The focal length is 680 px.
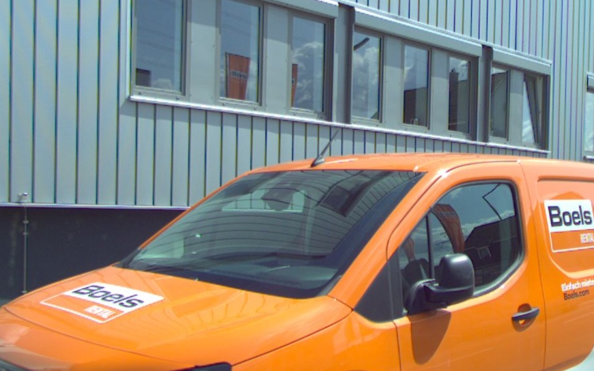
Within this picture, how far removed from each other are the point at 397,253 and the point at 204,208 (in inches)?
57.0

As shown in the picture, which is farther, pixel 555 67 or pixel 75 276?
pixel 555 67

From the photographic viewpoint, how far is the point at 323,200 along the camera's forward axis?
14.5ft

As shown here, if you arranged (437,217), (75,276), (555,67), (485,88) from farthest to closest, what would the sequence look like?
(555,67) → (485,88) → (75,276) → (437,217)

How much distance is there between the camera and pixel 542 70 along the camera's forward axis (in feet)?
47.3

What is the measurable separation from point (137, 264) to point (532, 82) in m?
13.1

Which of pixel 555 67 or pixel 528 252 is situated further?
pixel 555 67

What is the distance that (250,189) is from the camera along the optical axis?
4.01m

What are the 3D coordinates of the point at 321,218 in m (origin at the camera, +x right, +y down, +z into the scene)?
(0.16, 0.21, 4.49)

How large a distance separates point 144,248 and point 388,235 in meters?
1.51

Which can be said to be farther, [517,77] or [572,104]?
[572,104]

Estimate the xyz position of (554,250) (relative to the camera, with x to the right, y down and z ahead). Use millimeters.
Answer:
(1324, 326, 3505)

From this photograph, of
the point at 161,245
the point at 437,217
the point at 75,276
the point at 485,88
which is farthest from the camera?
the point at 485,88

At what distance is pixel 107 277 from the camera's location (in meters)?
3.00

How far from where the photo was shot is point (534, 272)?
10.9 ft

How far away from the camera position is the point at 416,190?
2943 millimetres

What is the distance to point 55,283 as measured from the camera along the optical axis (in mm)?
3220

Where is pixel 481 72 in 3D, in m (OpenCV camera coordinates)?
(3.50, -2.05, 13.05)

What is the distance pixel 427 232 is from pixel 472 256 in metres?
0.22

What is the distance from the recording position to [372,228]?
2.72m

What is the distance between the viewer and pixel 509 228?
11.3 ft

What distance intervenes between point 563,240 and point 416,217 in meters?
1.21

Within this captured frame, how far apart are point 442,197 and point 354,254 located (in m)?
0.63
